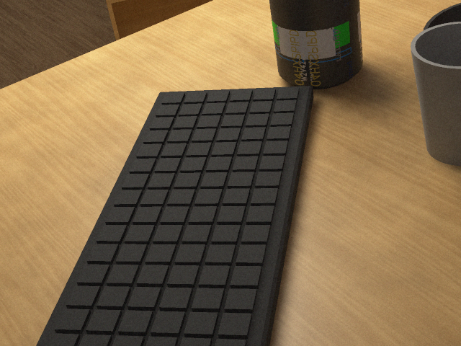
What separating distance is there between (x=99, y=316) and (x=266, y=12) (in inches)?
17.33

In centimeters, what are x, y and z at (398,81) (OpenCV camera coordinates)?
(13.8, -7.5, 64.2)

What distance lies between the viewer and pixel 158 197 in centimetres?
53.0

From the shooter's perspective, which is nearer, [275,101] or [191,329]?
[191,329]

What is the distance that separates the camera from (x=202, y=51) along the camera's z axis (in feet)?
2.434

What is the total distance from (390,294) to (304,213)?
0.307 feet

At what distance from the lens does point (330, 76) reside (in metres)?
0.638

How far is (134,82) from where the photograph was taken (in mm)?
711

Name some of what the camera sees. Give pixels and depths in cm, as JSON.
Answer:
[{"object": "keyboard", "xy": [192, 225], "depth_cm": 49.9}]

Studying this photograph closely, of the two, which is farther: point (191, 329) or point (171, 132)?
point (171, 132)

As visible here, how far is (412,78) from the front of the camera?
643mm

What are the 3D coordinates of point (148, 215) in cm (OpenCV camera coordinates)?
(-5.4, 2.8, 51.5)

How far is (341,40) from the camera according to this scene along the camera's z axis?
0.623 metres

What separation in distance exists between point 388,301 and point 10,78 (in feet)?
6.953

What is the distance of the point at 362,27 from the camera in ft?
2.409

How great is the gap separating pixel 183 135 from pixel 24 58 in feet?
6.667

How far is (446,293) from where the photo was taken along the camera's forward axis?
0.442 metres
